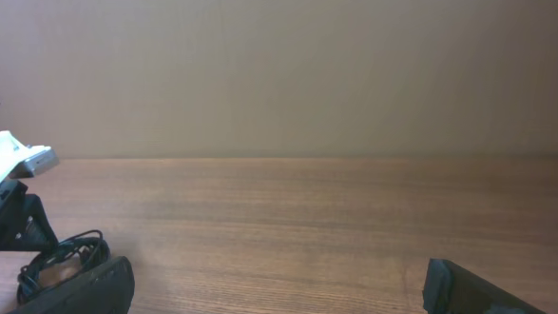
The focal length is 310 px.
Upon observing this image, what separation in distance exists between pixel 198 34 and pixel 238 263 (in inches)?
16.80

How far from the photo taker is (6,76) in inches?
27.66

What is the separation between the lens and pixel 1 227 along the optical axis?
0.313 metres

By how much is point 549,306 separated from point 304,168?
15.35 inches

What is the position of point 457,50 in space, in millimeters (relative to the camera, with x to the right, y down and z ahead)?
(300, -178, 510)

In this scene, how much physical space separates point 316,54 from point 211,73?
0.207 meters

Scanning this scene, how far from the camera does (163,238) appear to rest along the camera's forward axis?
0.432m

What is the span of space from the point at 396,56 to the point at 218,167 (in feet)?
1.301

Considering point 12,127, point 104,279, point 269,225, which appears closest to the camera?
point 104,279

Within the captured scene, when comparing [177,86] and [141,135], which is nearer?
[177,86]

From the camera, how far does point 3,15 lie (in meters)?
0.641

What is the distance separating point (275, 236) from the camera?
1.360 feet

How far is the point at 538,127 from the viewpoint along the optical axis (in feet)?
1.749

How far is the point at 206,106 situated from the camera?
64.0 cm

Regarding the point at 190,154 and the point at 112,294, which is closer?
the point at 112,294

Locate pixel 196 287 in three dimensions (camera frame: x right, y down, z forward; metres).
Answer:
(-0.092, 0.146, 0.343)

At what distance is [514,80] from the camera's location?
1.676ft

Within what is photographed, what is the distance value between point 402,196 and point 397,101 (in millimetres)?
189

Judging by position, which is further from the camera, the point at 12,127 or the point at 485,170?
the point at 12,127

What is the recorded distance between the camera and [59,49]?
2.128 feet

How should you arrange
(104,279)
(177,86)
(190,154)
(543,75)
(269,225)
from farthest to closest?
(190,154) → (177,86) → (543,75) → (269,225) → (104,279)

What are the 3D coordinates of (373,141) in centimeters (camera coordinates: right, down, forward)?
(18.5, -3.1, 60.3)

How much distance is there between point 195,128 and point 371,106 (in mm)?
367
